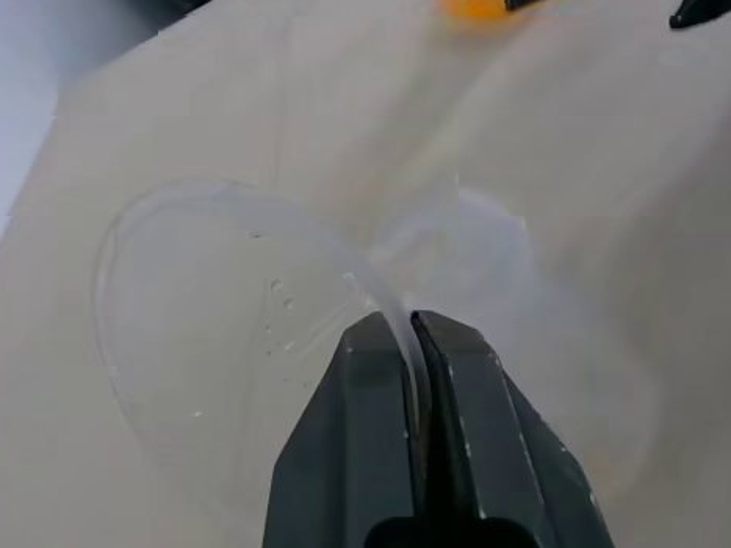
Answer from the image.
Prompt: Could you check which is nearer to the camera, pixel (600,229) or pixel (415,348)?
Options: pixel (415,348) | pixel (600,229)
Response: pixel (415,348)

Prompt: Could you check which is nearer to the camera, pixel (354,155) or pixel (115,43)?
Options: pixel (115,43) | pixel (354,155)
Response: pixel (354,155)

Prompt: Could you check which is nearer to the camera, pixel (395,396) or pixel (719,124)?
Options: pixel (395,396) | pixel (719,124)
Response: pixel (395,396)

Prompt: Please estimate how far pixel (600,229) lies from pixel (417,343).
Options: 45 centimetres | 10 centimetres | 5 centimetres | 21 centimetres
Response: 21 centimetres

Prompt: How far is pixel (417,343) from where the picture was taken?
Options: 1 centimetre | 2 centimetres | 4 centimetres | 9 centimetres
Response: 9 centimetres

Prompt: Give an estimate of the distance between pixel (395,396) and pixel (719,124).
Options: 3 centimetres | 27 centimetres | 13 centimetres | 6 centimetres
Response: 27 centimetres

